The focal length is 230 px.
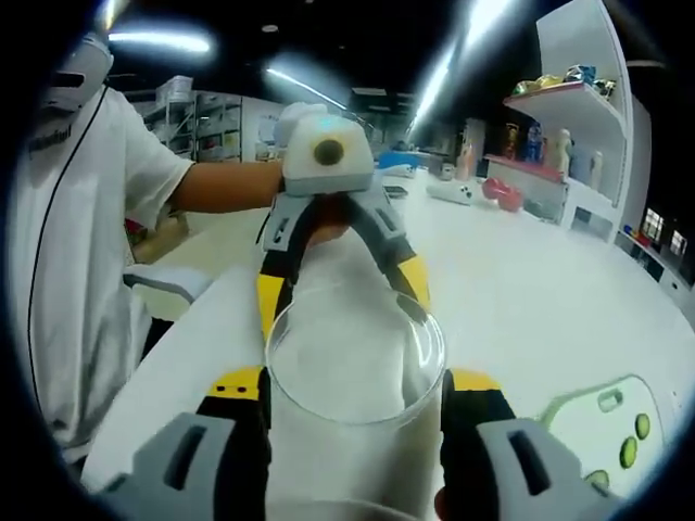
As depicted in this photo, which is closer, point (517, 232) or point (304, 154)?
point (304, 154)

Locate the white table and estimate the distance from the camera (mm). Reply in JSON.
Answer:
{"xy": [521, 282], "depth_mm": 227}

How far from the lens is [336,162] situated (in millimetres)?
168

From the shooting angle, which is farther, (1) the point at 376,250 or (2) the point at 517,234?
(2) the point at 517,234

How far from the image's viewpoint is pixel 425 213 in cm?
42.9

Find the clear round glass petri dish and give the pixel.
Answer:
[353,358]

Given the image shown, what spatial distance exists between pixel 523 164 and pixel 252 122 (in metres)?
6.01

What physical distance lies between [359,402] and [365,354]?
33mm

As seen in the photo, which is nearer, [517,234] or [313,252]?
[313,252]

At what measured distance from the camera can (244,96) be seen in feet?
11.86

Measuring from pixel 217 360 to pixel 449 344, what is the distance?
6.48 inches

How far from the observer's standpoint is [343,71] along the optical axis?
370.2 centimetres

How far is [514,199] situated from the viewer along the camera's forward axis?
0.51 metres

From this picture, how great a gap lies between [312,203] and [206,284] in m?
0.28

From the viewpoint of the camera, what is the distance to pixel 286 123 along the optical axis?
6.39 inches

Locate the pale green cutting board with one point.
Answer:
[586,413]

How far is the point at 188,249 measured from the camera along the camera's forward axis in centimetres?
191.4

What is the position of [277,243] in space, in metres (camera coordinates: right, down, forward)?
(-0.062, -0.013, 0.165)

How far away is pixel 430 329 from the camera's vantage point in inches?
5.16

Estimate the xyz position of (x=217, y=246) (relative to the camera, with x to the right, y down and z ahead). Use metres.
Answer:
(-1.413, -0.139, 1.973)
